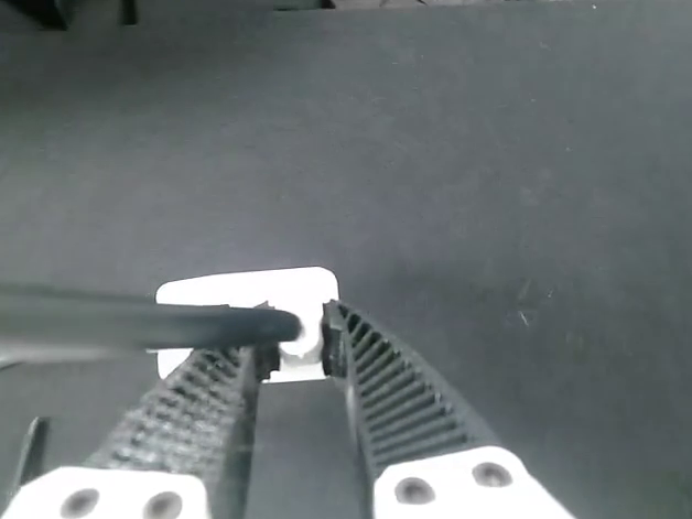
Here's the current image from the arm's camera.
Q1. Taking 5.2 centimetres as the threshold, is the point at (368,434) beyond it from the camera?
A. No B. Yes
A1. B. Yes

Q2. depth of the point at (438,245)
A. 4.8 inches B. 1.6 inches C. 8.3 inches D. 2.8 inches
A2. C. 8.3 inches

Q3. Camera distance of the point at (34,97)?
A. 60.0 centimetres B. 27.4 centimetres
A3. B. 27.4 centimetres

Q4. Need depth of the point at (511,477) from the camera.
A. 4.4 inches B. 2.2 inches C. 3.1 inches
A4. C. 3.1 inches

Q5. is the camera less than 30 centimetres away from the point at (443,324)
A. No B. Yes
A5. B. Yes

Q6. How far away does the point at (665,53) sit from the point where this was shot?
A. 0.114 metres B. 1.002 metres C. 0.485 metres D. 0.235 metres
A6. D. 0.235 metres

